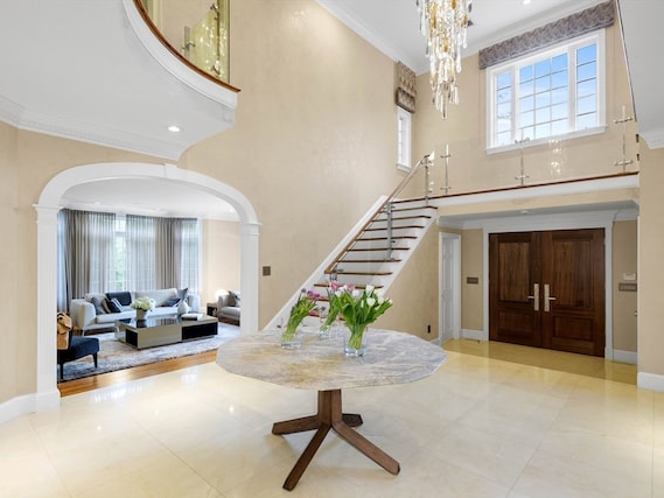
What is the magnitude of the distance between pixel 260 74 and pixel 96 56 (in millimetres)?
3378

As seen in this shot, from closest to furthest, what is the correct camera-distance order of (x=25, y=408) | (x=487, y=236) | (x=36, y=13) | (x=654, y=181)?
1. (x=36, y=13)
2. (x=25, y=408)
3. (x=654, y=181)
4. (x=487, y=236)

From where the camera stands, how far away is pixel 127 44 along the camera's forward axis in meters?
2.33

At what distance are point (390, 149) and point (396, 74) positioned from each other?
1.76m

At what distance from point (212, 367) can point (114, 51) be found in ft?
12.7

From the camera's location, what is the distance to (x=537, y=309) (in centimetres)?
656

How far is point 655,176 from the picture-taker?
4.30 metres

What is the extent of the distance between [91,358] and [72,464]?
11.0ft

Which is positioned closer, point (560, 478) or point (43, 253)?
point (560, 478)

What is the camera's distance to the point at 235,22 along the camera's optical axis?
16.9 ft

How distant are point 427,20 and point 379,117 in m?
3.35

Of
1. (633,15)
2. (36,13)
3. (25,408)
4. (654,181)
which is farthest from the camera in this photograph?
(654,181)

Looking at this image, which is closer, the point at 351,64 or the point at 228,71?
the point at 228,71

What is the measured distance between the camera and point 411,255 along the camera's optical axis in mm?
5778

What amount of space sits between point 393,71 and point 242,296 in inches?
245

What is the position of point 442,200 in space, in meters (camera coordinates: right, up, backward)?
(1.92, 0.85, -6.42)

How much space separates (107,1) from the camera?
1.93 metres

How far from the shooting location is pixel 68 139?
3614 millimetres

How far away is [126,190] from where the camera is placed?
6993 mm

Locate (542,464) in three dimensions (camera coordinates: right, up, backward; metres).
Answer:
(1.51, -1.55, -2.68)

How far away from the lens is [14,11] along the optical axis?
74.6 inches

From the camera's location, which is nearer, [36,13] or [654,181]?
[36,13]

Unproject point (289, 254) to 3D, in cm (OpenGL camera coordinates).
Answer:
(-68, -9, -580)
